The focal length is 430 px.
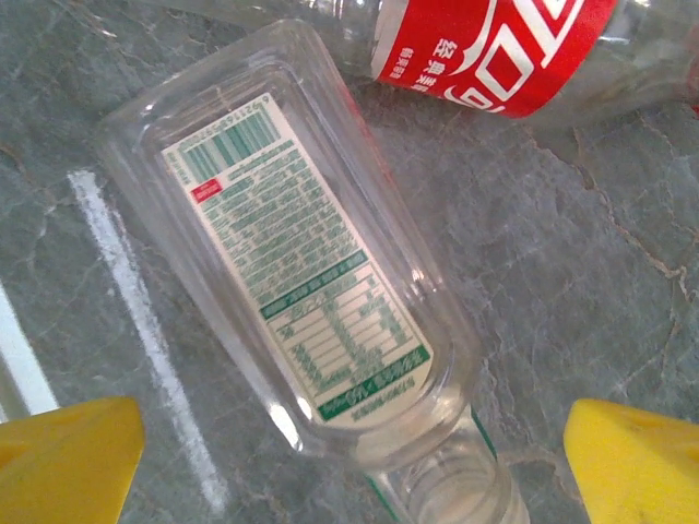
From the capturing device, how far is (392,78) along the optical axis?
120 millimetres

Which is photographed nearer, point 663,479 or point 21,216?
point 663,479

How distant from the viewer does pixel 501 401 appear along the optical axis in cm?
16.9

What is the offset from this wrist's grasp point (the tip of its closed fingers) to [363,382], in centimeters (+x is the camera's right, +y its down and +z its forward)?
(0.2, -0.6, 0.6)

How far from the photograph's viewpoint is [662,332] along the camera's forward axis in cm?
17.6

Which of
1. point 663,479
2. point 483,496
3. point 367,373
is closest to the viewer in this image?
point 663,479

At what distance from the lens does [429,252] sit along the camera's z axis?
15.8 centimetres

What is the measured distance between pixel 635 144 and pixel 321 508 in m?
0.19

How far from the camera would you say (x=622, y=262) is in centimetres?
17.0

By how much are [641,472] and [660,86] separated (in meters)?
0.15

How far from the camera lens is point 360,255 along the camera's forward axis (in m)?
0.10

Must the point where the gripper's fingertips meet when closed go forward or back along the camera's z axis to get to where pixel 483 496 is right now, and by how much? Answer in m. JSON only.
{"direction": "forward", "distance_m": 0.028}

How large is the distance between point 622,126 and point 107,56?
0.18 metres

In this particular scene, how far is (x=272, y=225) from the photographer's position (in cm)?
9.6

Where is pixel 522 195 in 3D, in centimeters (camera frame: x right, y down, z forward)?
(6.4, -2.4, 16.1)

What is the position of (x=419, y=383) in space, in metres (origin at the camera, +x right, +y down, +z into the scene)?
(0.016, 0.030, 0.102)

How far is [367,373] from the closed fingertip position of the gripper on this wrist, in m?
0.01

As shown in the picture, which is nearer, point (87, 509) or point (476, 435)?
point (87, 509)

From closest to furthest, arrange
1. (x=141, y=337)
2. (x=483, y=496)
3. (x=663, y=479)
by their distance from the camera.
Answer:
(x=663, y=479) < (x=483, y=496) < (x=141, y=337)

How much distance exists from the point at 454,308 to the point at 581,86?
0.10m

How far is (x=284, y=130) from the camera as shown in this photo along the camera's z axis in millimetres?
98

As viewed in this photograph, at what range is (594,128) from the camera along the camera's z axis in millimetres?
162

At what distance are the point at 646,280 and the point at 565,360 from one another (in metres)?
0.05

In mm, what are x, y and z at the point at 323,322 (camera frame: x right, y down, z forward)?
(-7, 15, 98)

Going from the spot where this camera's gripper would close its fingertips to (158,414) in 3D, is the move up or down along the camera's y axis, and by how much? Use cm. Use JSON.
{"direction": "down", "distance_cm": 2.1}

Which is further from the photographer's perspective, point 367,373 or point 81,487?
point 367,373

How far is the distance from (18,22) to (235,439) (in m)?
0.15
